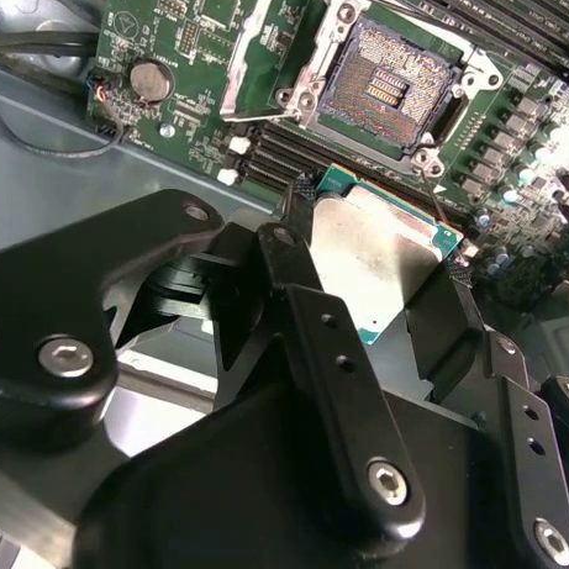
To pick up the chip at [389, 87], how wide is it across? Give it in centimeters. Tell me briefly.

The chip at [389, 87] is roughly 5.8 centimeters across.

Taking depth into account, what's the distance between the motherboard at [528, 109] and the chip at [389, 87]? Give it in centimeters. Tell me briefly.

From the motherboard at [528, 109] to the chip at [389, 87] it is 7.4 centimeters.

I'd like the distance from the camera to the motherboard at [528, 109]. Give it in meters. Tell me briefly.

In camera coordinates, the motherboard at [528, 109] has a depth of 0.254 meters.

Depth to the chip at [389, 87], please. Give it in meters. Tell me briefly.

Looking through the camera, the chip at [389, 87] is about 0.253 meters away.

